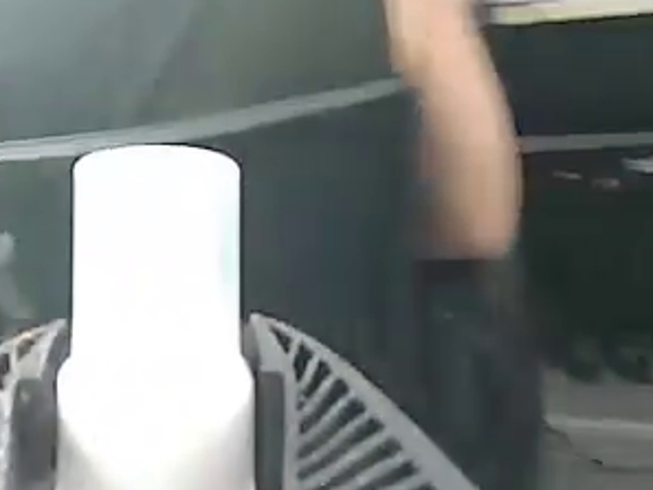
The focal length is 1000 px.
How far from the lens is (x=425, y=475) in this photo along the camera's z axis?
0.335ft

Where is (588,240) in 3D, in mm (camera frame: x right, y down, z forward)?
(396, -9, 1594)

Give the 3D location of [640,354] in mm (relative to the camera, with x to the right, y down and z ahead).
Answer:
(480, 166, 1637)

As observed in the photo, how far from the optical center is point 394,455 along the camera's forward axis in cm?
10.5

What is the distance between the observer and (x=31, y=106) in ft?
2.390

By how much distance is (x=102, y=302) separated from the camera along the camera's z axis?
12.1 cm

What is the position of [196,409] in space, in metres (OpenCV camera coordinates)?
(-0.016, 0.020, 0.120)

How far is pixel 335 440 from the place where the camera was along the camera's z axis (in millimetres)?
109

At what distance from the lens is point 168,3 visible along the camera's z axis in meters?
0.700

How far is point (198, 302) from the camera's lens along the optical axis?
121 millimetres

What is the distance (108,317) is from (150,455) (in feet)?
0.056

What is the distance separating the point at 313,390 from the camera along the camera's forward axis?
0.383 feet

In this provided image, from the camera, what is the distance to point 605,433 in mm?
1511
